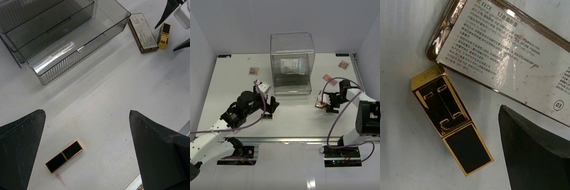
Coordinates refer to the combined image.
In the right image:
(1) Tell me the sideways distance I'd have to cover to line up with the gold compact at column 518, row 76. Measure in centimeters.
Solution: Roughly 5.3 cm right.
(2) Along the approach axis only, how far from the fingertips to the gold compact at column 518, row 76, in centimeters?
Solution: 2.0 cm or so.
